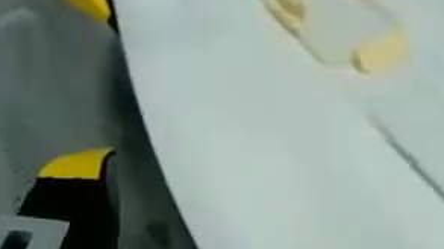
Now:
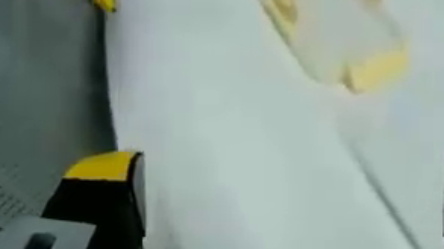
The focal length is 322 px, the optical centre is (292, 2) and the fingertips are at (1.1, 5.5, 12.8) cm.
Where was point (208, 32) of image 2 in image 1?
[221, 36]
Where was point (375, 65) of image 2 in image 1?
[379, 49]
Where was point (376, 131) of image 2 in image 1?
[388, 103]
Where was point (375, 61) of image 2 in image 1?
[378, 46]
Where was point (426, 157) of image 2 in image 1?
[440, 121]
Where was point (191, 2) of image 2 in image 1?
[200, 13]
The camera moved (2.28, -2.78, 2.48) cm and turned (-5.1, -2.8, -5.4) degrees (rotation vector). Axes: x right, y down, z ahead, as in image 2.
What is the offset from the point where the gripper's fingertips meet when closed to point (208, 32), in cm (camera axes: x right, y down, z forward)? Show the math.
Same point in image 1: (221, 36)
Lens distortion: small
With the camera's turn undone = (221, 36) rotated by (5.1, 2.8, 5.4) degrees = (236, 1)
Disparity in y = 1 − 32 = -31 px
Pixels from centre = 1 − 2 = -1 px
Depth = (focal length × move down − pixels from centre × move ahead) / disparity = (322 × (-2.78) − (-1) × 2.48) / (-31) = (-895.16 − (-2.48)) / (-31) = -892.68 / (-31) = 28.8 cm
Right of the camera ≈ -7.8 cm
Down from the camera ≈ 2.7 cm
From the fingertips = (right, down, depth) − fingertips = (-7.8, 2.7, 28.8) − (1.1, 5.5, 12.8) = (-8.9, -2.8, 16.0) cm
Would closing now pinch that exact spot? no
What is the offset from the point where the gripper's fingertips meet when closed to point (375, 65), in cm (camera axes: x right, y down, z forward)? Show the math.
Same point in image 1: (379, 49)
Lens distortion: small
With the camera's turn undone = (379, 49) rotated by (5.1, 2.8, 5.4) degrees = (392, 29)
Disparity in y = 29 − 65 = -36 px
Pixels from centre = 29 − 2 = 27 px
Depth = (focal length × move down − pixels from centre × move ahead) / disparity = (322 × (-2.78) − 27 × 2.48) / (-36) = (-895.16 − 66.96) / (-36) = -962.12 / (-36) = 26.7 cm
Right of the camera ≈ 7.1 cm
Down from the camera ≈ 5.4 cm
From the fingertips = (right, down, depth) − fingertips = (7.1, 5.4, 26.7) − (1.1, 5.5, 12.8) = (6.0, -0.1, 13.9) cm
Would closing now pinch that exact spot? no
